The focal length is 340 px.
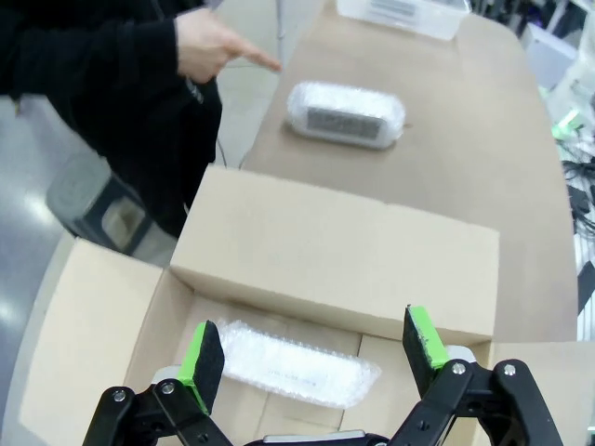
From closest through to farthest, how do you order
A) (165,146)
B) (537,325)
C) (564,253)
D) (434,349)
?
(434,349), (537,325), (564,253), (165,146)

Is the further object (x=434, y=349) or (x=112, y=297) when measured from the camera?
(x=112, y=297)

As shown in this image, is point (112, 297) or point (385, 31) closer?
point (112, 297)

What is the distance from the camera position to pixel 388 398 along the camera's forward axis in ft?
1.197

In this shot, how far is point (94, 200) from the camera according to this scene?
1.044 m

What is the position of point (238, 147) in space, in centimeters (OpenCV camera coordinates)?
(-29.5, -40.5, 165.8)

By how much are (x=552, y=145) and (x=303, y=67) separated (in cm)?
54.9

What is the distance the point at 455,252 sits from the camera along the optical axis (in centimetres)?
32.9

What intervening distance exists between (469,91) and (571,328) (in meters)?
0.498

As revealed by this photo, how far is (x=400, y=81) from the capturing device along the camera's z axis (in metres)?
0.595

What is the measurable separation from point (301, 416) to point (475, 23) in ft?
3.340

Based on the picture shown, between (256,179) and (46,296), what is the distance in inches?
61.28

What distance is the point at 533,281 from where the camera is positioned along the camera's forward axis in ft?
1.418

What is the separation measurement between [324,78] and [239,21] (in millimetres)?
2096

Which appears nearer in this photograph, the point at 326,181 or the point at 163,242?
the point at 326,181

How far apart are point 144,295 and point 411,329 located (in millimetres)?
272

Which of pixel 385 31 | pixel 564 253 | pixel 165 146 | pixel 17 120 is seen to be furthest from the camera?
pixel 17 120

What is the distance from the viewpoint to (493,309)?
306mm

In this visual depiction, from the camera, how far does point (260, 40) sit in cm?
207.2

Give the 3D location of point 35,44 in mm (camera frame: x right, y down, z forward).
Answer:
(-331, -232, 285)

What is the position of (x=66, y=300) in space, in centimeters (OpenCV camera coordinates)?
(-25.1, 8.0, 30.0)

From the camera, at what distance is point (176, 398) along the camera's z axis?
8.5 cm

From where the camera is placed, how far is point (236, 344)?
314 millimetres
